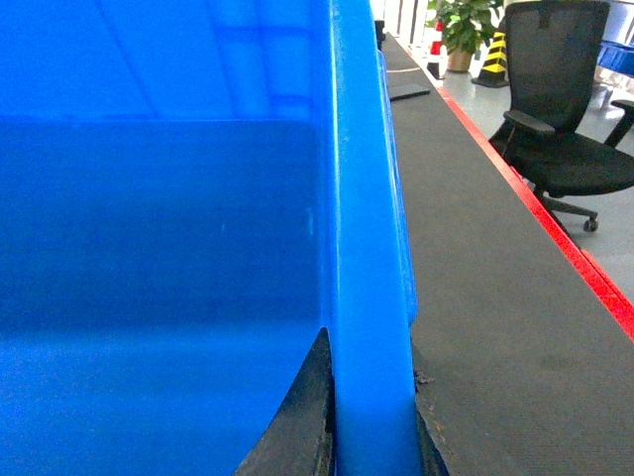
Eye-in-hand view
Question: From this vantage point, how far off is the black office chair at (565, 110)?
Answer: 71.3 inches

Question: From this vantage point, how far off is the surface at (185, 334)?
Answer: 9.8 inches

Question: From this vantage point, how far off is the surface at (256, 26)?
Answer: 9.4 inches

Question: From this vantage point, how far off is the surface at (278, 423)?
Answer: 2.8 inches

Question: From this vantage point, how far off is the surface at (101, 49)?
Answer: 10.0 inches

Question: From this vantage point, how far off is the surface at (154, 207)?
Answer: 11.2 inches

